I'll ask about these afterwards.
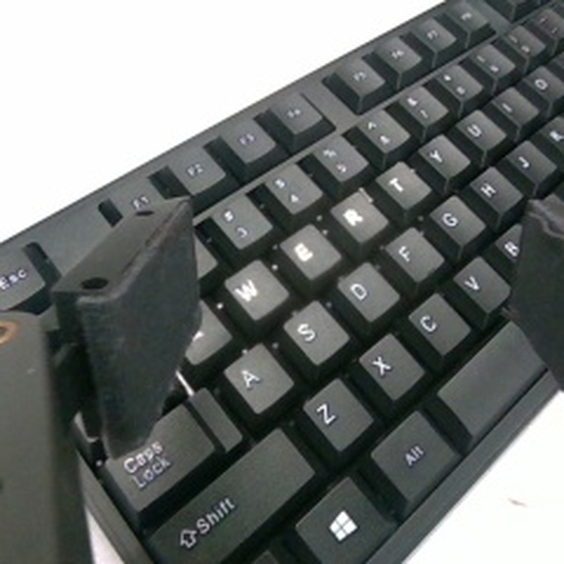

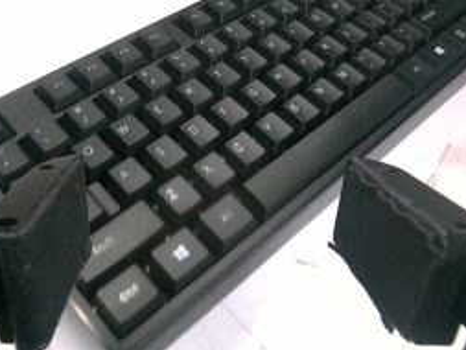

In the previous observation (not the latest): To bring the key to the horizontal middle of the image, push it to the left.
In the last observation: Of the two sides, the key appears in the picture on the left.
